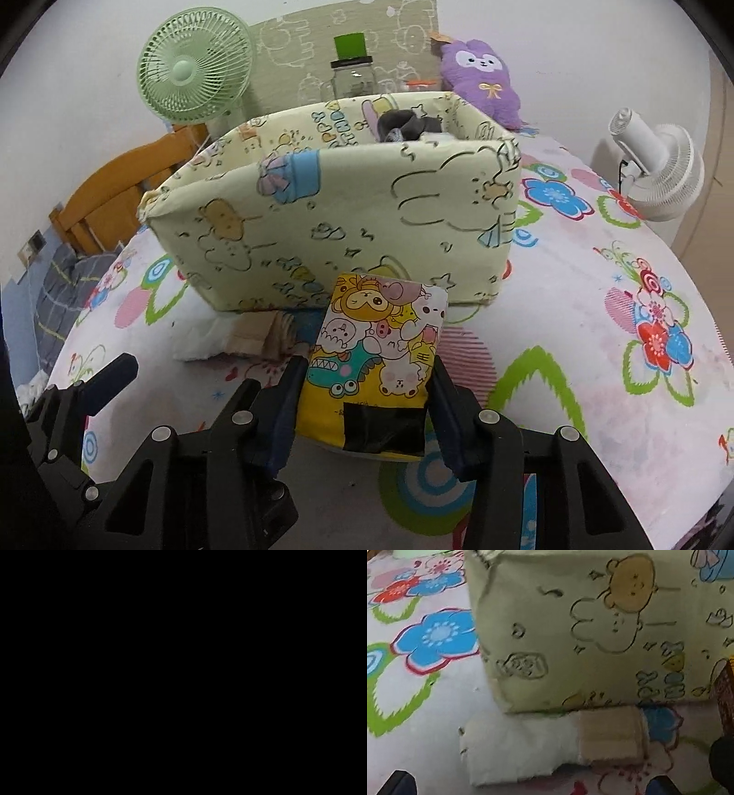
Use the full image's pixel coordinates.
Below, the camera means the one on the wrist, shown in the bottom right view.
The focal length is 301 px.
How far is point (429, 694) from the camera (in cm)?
18.5
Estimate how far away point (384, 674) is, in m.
0.205
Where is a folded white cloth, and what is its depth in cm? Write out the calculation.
Position in the image: (521, 750)
Edge pixels: (460, 751), (647, 732)
Span in the image = √((647 - 460)² + (751 - 732)²) = 188 px
Physical span ≈ 8.7 cm
Depth = focal length · physical span / span in the image = 301 · 8.7 / 188 = 13.9 cm
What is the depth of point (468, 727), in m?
0.137
